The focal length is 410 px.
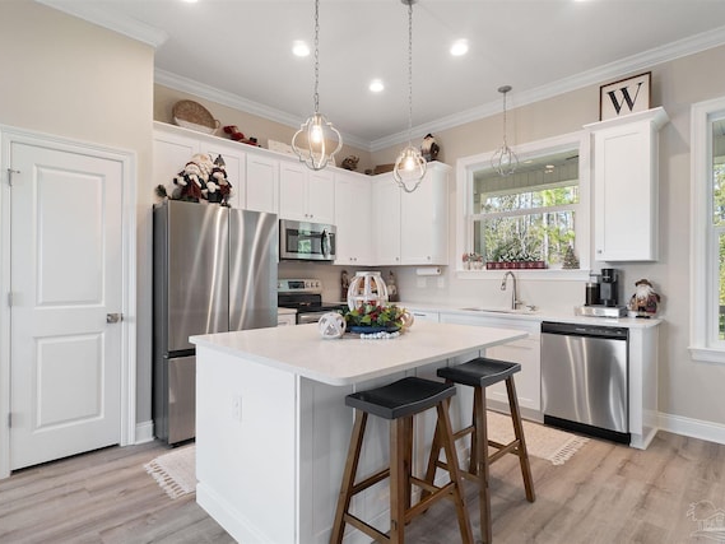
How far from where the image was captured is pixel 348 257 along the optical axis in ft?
15.9

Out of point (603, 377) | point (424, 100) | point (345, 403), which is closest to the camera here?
point (345, 403)

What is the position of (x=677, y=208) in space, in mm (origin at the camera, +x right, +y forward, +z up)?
(2456, 3250, 498)

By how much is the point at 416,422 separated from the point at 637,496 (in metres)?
1.33

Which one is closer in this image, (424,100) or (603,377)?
(603,377)

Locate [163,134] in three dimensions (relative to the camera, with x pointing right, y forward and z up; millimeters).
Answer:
(-1611, 3239, 1114)

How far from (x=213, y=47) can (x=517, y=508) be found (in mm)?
3715

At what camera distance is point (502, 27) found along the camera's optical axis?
292 centimetres

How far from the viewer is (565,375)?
3.23m

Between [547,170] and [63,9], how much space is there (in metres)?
4.11

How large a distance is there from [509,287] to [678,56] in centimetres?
228

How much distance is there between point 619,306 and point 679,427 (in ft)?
3.27

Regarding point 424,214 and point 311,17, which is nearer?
point 311,17

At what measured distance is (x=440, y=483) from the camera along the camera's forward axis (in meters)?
2.31

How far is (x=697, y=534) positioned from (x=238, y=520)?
215 cm

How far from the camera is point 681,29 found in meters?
3.02

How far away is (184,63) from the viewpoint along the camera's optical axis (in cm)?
337

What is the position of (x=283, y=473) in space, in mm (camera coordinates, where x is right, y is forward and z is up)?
(-321, 1637, -816)

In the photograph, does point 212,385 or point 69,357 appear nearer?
point 212,385

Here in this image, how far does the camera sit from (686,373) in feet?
10.5

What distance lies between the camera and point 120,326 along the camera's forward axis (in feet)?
9.29

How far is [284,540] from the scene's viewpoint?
164 cm

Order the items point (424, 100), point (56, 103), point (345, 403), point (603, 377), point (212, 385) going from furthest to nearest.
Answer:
point (424, 100) → point (603, 377) → point (56, 103) → point (212, 385) → point (345, 403)
